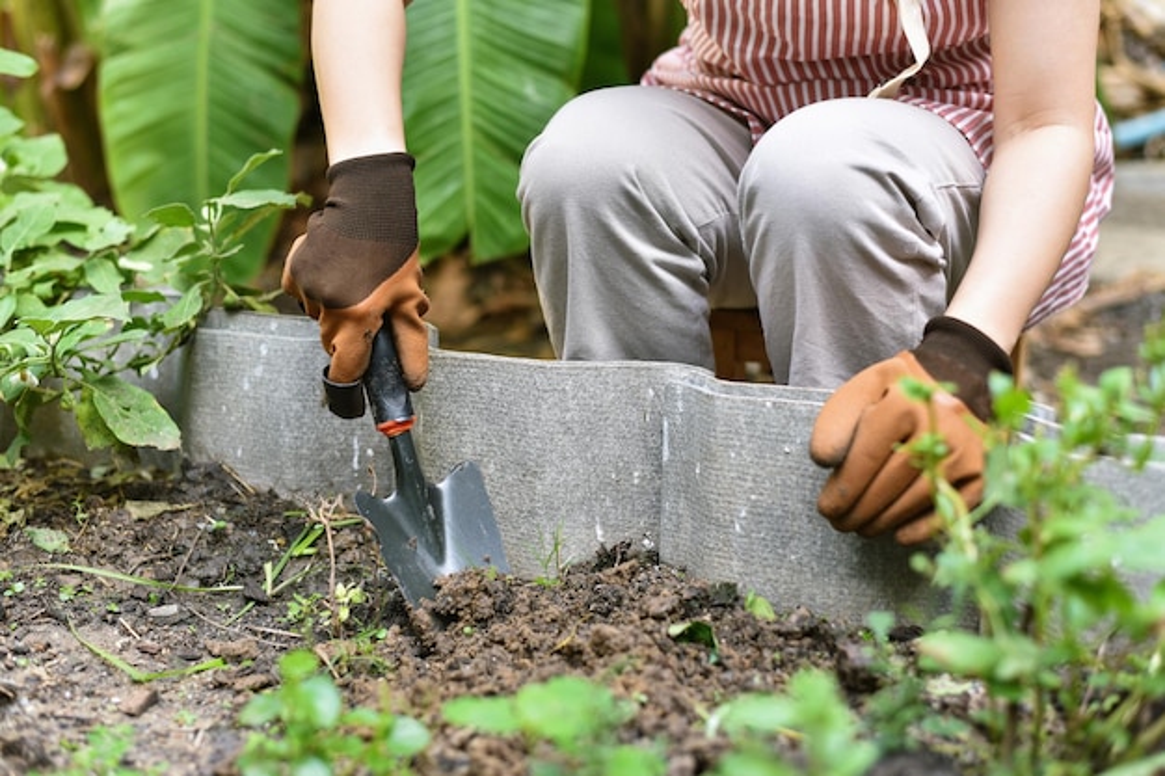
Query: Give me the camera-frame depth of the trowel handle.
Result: approximately 1.5 metres
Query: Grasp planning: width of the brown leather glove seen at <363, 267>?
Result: approximately 0.1 metres
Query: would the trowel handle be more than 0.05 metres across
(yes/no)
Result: no
